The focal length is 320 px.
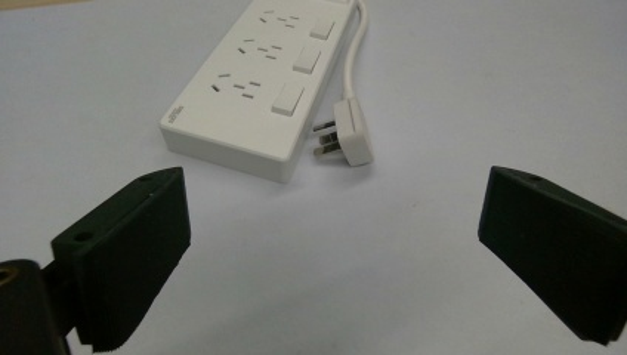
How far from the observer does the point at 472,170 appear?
0.734 feet

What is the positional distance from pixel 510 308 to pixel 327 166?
133 mm

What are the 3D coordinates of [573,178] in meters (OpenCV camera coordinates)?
(0.186, 0.000, 0.228)

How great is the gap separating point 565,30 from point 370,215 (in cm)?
32.2

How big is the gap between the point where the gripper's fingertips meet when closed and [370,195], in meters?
0.099

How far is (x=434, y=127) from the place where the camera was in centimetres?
24.3

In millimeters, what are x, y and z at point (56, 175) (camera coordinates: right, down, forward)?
(-160, -2, 199)

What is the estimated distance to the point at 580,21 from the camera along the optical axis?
1.140 ft

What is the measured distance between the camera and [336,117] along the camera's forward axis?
0.656 feet

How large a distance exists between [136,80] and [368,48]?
7.75 inches

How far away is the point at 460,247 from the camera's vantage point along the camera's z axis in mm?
192

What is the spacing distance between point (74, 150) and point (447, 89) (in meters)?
0.281

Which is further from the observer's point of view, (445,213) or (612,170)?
(612,170)

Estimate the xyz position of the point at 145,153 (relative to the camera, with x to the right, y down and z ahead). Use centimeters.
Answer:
(-11.2, -1.6, 21.3)

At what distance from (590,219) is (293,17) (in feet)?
0.843

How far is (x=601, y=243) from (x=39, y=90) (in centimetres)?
32.1

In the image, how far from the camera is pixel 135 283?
0.234ft

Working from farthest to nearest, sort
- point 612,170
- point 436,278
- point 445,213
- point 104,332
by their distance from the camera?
point 612,170 > point 445,213 > point 436,278 > point 104,332

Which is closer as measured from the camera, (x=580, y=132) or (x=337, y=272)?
(x=337, y=272)

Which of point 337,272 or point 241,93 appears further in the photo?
point 241,93

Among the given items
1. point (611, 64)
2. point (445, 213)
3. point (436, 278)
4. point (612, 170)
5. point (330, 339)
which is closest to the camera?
point (330, 339)

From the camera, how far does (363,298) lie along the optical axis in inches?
6.77

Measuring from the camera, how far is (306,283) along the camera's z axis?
174 millimetres

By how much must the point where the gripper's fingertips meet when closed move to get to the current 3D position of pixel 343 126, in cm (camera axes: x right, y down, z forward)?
(0.8, -3.3, 8.2)

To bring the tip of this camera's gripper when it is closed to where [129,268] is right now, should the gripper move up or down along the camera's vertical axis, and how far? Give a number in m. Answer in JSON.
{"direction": "down", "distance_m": 0.018}

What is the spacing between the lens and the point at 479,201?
0.690 ft

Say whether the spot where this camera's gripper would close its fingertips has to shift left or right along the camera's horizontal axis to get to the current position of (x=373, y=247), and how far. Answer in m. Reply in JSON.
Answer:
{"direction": "right", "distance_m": 0.025}
